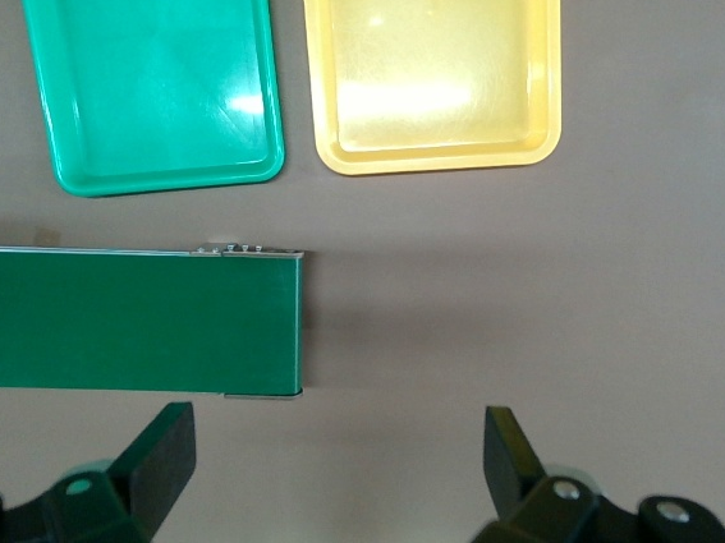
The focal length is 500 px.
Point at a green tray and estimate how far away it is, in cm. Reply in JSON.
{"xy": [150, 19], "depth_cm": 53.2}
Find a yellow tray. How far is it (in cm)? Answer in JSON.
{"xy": [434, 24], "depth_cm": 53.4}
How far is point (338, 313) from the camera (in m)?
0.581
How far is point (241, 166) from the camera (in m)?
0.552
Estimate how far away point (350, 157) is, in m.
0.546
